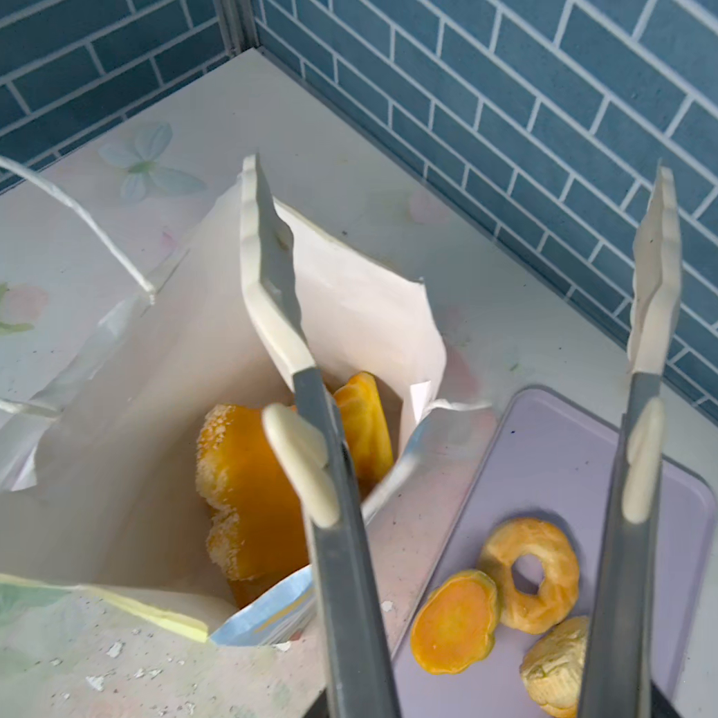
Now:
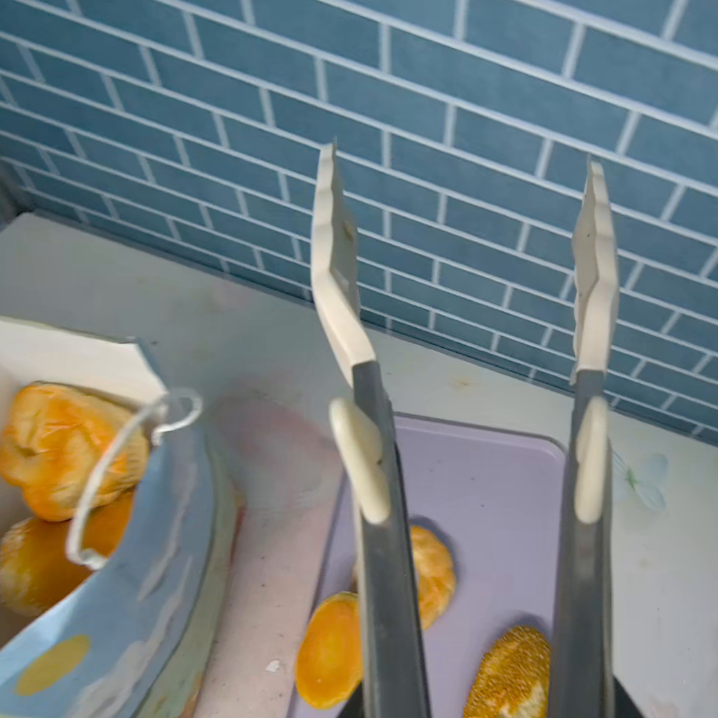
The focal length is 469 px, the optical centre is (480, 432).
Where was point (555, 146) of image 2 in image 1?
out of view
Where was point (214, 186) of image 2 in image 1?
[455, 87]
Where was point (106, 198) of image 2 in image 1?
[335, 60]
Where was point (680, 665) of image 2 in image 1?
out of view
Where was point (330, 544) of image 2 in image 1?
[464, 509]
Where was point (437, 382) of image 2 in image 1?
[606, 376]
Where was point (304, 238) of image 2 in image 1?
[527, 175]
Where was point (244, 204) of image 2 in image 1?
[479, 117]
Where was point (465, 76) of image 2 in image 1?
out of view
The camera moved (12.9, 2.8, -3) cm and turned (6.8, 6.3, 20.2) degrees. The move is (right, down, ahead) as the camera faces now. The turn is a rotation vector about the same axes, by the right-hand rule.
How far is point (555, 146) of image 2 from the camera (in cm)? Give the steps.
In image 1: out of view, so can't triangulate
Depth ≈ 41.9 cm
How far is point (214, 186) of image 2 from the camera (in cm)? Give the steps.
In image 1: (455, 87)
Lens distortion: small, but non-square pixels can throw off triangulation
Depth ≈ 55.9 cm
